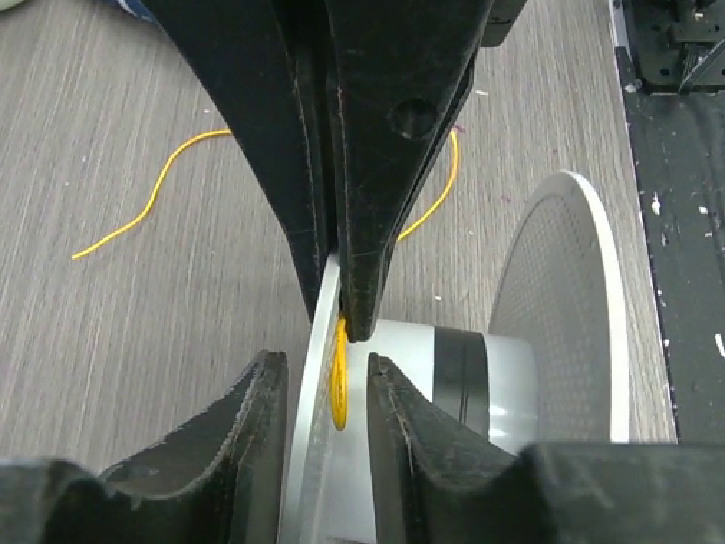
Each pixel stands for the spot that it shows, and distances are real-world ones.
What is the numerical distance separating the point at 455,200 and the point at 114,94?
25.9 centimetres

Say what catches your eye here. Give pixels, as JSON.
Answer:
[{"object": "yellow-orange cable", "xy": [340, 373]}]

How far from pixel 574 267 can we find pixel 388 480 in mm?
92

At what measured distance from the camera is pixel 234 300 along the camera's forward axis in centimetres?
34.0

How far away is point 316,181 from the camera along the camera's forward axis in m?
0.12

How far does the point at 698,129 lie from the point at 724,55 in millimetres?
63

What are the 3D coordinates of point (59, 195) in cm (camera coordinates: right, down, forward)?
(-20.5, -5.1, 37.3)

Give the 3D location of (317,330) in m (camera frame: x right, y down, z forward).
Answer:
(-0.010, 0.013, 0.127)

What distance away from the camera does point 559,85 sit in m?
0.41

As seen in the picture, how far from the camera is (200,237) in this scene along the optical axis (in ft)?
1.18

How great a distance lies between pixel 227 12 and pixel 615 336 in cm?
10.1

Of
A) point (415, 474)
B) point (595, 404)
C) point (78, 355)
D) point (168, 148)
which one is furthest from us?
point (168, 148)

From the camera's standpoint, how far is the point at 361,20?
7.7cm

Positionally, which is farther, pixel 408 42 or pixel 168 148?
pixel 168 148

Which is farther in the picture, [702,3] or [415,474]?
[702,3]

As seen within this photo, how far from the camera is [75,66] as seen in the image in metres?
0.42

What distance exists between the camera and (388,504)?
0.315 ft

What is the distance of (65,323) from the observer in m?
0.34
